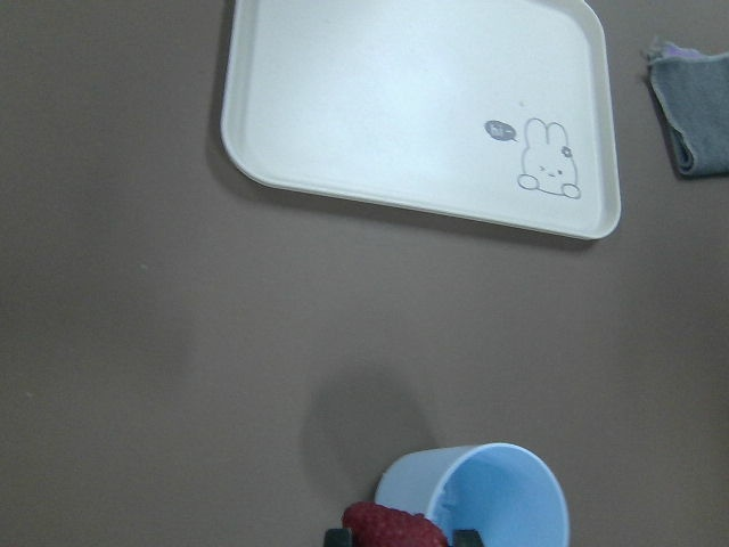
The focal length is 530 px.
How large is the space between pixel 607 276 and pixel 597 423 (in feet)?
0.369

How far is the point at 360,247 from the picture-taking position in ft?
1.099

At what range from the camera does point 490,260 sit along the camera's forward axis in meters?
0.371

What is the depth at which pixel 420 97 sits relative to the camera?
378mm

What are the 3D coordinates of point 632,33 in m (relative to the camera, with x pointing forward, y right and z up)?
(0.491, 0.249, 0.226)

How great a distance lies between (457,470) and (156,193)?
23.2cm

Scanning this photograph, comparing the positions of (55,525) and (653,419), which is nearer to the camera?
(55,525)

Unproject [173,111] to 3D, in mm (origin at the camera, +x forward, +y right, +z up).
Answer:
(308, -111, 96)

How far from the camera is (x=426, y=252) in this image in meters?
0.353

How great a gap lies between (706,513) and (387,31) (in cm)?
42.9

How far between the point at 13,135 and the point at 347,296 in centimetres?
19.9

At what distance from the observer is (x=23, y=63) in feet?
0.926

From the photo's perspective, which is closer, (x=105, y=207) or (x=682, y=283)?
(x=105, y=207)

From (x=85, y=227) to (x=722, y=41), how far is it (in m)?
0.623

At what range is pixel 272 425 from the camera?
29.1cm

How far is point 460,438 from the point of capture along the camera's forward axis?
33.2cm

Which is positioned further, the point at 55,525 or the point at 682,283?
the point at 682,283

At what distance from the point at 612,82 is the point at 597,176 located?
101 mm

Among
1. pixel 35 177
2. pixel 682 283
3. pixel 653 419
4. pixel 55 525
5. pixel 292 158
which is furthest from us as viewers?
pixel 682 283

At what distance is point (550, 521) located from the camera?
0.832 ft

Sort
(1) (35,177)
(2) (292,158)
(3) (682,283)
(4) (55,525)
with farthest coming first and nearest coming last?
(3) (682,283) > (2) (292,158) > (1) (35,177) > (4) (55,525)

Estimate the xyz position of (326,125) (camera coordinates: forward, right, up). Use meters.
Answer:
(0.344, -0.025, 0.098)

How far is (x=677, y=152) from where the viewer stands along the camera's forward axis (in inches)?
18.57
